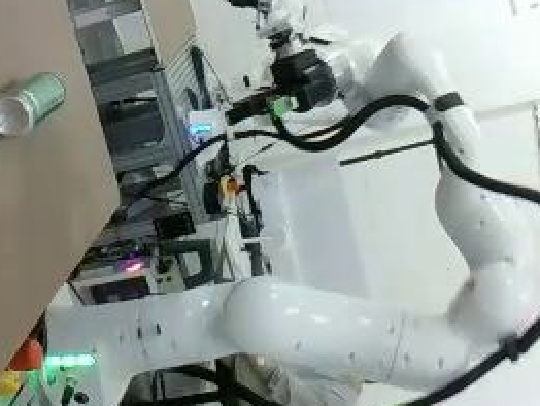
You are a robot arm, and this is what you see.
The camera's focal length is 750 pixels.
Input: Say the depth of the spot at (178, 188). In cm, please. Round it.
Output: 285
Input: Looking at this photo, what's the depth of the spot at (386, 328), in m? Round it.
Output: 1.01
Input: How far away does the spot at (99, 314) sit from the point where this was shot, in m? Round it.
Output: 1.08
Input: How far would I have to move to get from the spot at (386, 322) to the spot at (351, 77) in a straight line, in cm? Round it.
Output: 41
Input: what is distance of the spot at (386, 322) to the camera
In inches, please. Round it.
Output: 40
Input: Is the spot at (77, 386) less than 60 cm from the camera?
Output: No.
